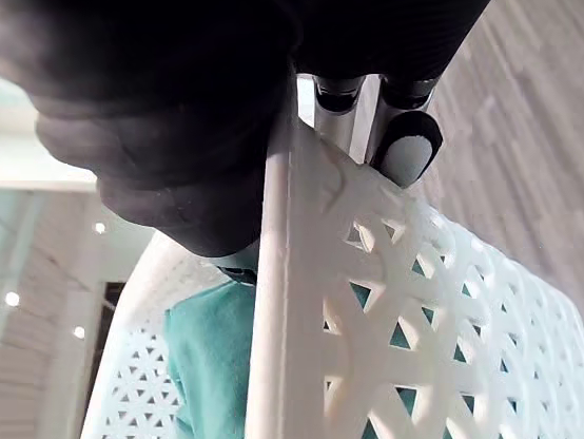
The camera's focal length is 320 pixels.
the depth at the spot at (299, 165)? Answer in millimetres.
Answer:
67 mm
Can you tell me which is farther away, the spot at (77, 154) or the spot at (382, 109)?
Answer:
the spot at (382, 109)
I'd like to know which is nearer the camera: the spot at (422, 236) or the spot at (162, 345).
Answer:
the spot at (422, 236)
Are the camera and the spot at (375, 139) separated by more than 200 mm? Reply YES or NO.
Answer:
NO
The spot at (422, 236) from the spot at (77, 154), distance? Answer in millimetres.
Answer:
86 mm
distance camera the spot at (381, 351)
Answer in millimetres.
Answer:
65 mm
